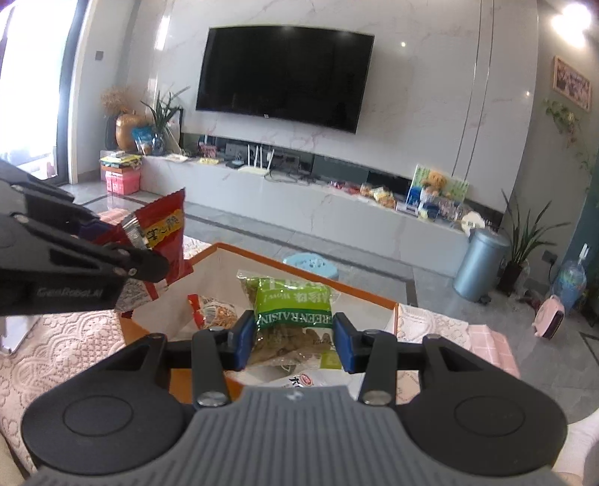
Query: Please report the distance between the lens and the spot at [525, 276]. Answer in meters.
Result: 1.470
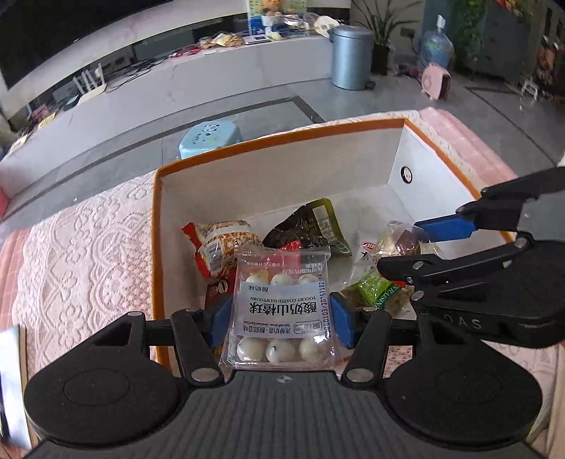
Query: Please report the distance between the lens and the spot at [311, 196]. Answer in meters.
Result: 0.336
